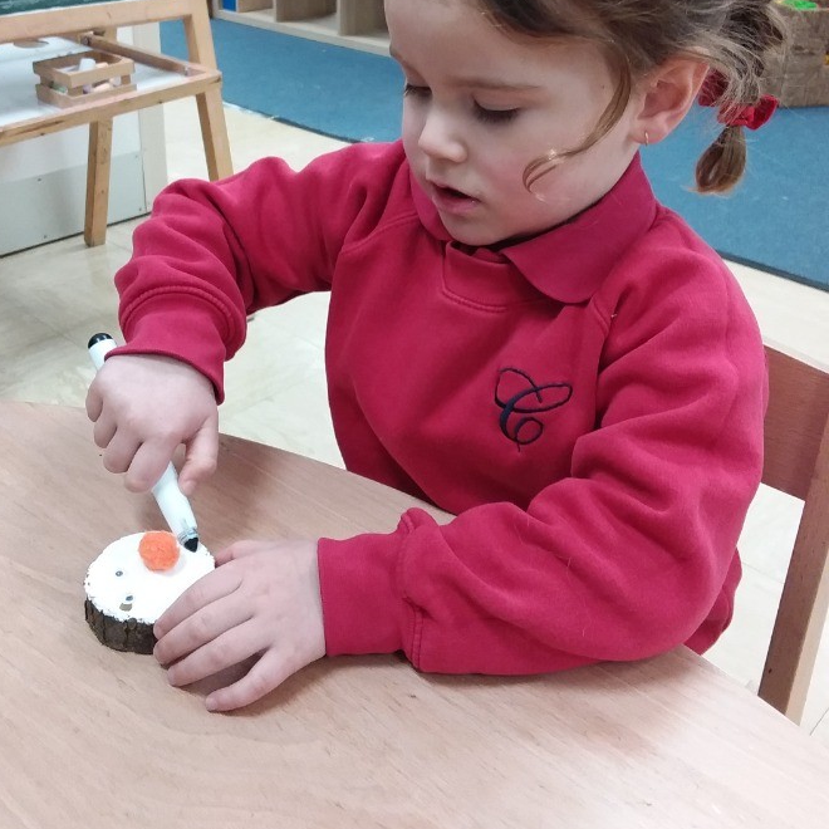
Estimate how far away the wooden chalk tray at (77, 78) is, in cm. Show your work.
Edges: (35, 88), (134, 64)
Actual size ≈ 18.6 cm
Size in pixels = sqrt((134 - 35)^2 + (88 - 64)^2) = 102 px
Focal length ≈ 1020 px
Distance from the camera = focal length * actual size / size in pixels = 1020 * 18.6 / 102 = 186.0 cm
